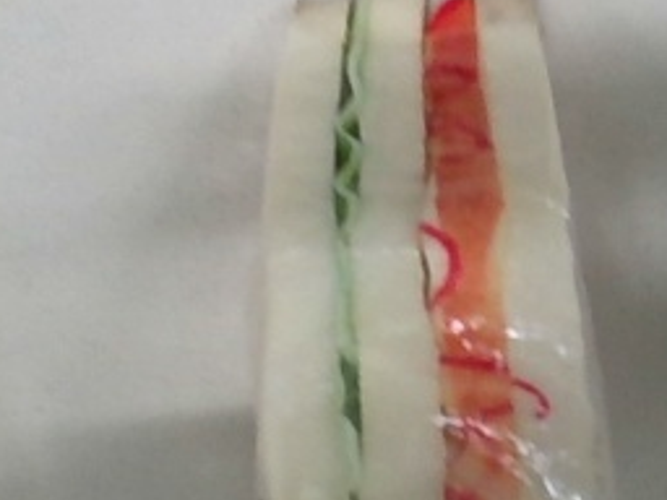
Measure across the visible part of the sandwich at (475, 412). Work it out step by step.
True size ≈ 4.7 cm
Endpoints: (259, 412), (597, 412)
Apparent size = 597 − 259 = 338 px
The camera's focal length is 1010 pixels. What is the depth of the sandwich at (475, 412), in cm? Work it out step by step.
Depth = focal length × true size ÷ apparent size = 1010 × 4.7 ÷ 338 = 14.0 cm
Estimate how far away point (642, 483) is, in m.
0.229
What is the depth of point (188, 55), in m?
0.203
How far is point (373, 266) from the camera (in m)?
0.146
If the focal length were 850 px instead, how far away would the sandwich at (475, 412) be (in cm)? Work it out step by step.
Depth = focal length × true size ÷ apparent size = 850 × 4.7 ÷ 338 = 11.8 cm
